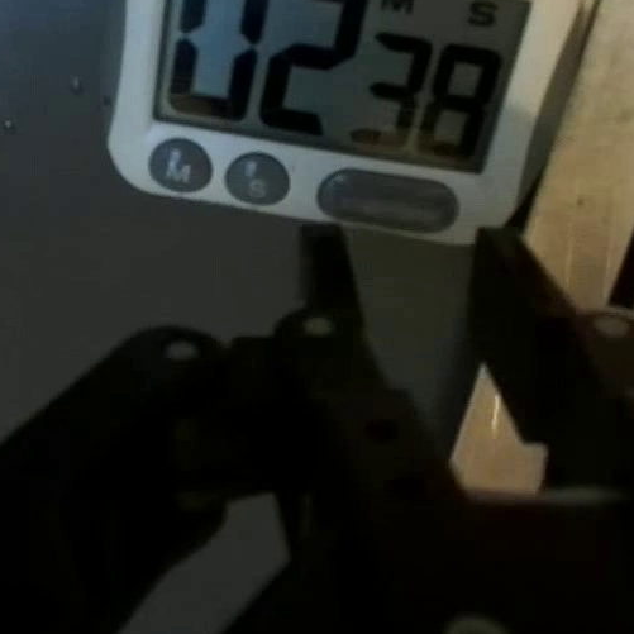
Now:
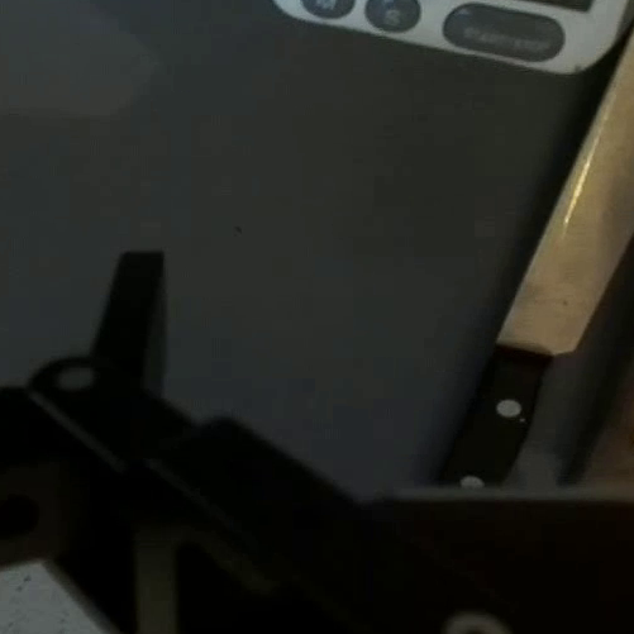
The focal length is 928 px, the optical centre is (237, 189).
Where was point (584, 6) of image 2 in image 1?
[476, 168]
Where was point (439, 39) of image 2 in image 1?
[314, 211]
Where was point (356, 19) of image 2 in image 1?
[215, 191]
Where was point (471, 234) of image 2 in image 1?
hidden
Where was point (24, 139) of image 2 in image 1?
out of view
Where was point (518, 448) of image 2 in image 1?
out of view
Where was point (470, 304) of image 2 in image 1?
hidden
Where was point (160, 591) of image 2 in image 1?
on the gripper
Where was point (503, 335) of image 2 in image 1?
hidden
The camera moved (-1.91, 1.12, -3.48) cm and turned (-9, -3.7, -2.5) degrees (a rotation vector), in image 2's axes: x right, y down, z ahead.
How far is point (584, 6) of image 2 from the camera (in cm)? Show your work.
Same point in image 1: (476, 168)
Lens distortion: small
Without the rotation = (476, 168) rotated by (9, 3.7, 2.5) degrees = (549, 31)
Parallax in x = 549 − 584 = -35 px
Pixels from centre = 549 − 237 = 312 px
Depth = (focal length × move right − pixels from centre × move ahead) / parallax = (928 × (-1.91) − 312 × (-3.48)) / (-35) = (-1772.48 − (-1085.76)) / (-35) = -686.72 / (-35) = 19.6 cm
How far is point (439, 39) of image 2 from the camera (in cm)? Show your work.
Same point in image 1: (314, 211)
Lens distortion: small
Without the rotation = (314, 211) rotated by (9, 3.7, 2.5) degrees = (378, 69)
Parallax in x = 378 − 439 = -61 px
Pixels from centre = 378 − 237 = 141 px
Depth = (focal length × move right − pixels from centre × move ahead) / parallax = (928 × (-1.91) − 141 × (-3.48)) / (-61) = (-1772.48 − (-490.68)) / (-61) = -1281.8 / (-61) = 21.0 cm
